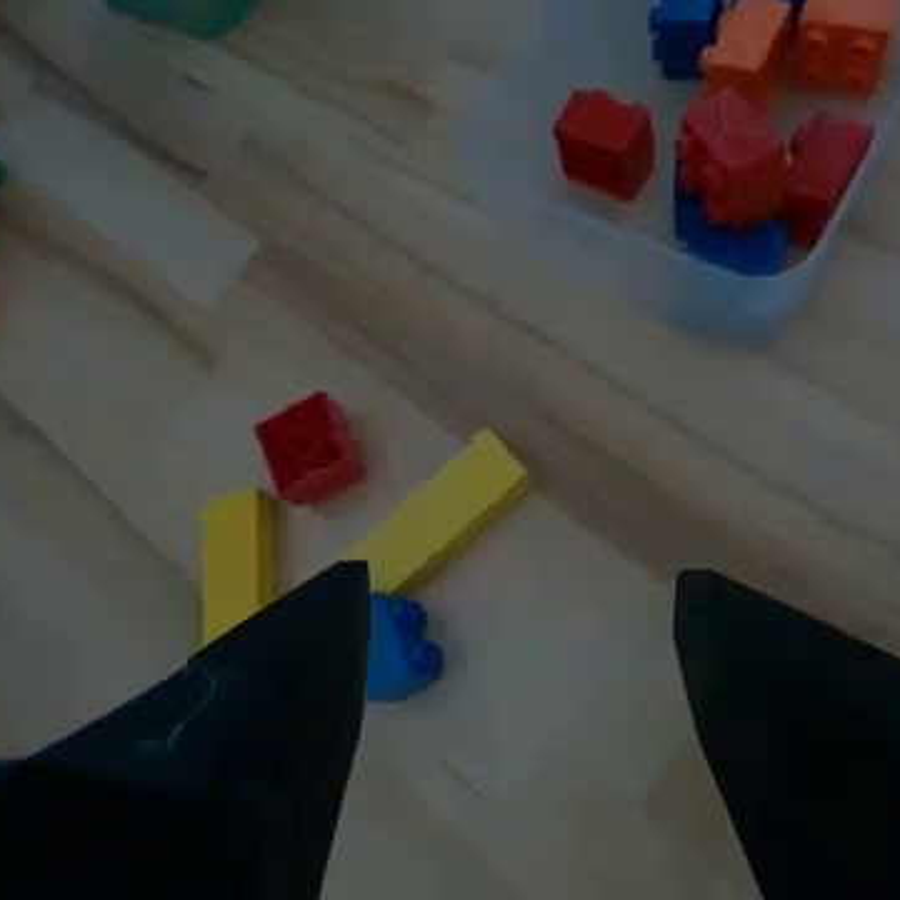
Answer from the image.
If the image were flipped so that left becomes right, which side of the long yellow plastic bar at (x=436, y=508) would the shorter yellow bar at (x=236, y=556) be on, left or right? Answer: right
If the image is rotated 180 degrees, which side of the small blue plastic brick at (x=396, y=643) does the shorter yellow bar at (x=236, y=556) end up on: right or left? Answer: right
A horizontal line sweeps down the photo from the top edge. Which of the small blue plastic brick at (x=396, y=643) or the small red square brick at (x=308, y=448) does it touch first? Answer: the small red square brick
